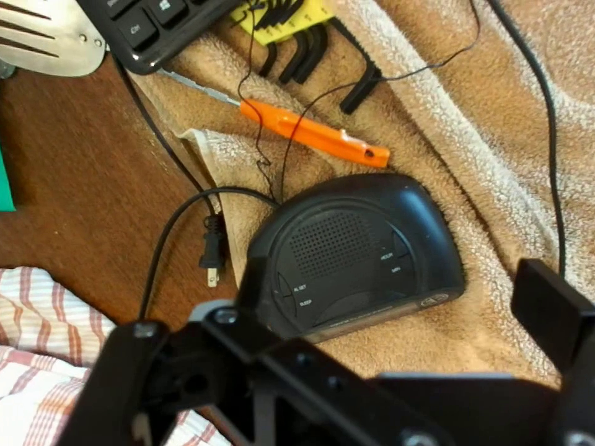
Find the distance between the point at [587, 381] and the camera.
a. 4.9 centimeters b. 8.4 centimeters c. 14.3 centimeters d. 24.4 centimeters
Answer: b
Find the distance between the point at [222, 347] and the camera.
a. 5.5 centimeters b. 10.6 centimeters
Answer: b
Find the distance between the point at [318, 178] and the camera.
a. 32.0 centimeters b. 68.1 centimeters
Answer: a
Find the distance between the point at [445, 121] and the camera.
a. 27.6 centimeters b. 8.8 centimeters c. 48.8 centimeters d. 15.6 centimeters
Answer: a
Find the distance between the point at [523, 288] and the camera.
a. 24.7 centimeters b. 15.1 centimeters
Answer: b
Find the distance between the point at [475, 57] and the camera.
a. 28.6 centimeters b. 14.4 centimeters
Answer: a
